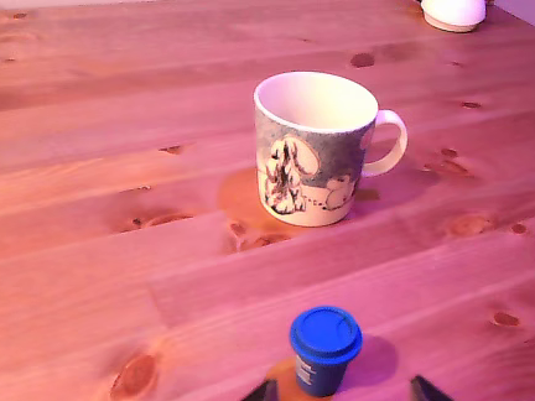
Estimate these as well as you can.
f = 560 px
- the wooden table located at (69,279) observed depth (inches): 13.4
- the coffee cup located at (313,150) or the blue capsule located at (325,350) farther away: coffee cup
- the coffee cup located at (313,150)_width (inches): 4.3
